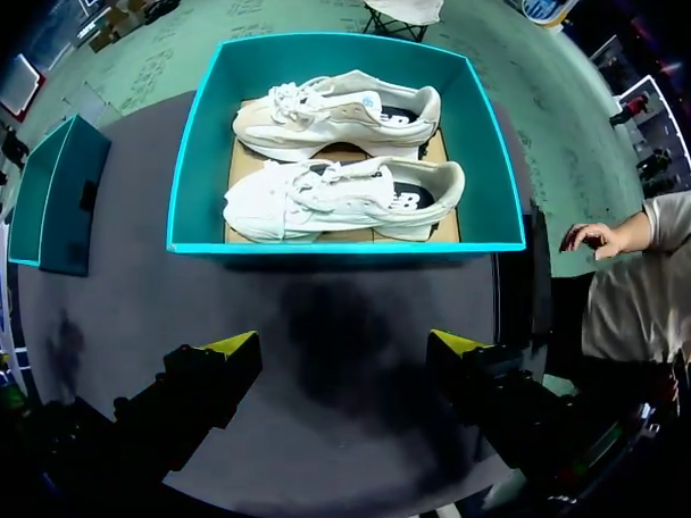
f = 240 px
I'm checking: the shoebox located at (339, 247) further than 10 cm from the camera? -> Yes
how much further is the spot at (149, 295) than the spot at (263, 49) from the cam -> 6.8 cm
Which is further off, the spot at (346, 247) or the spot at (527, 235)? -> The spot at (527, 235)
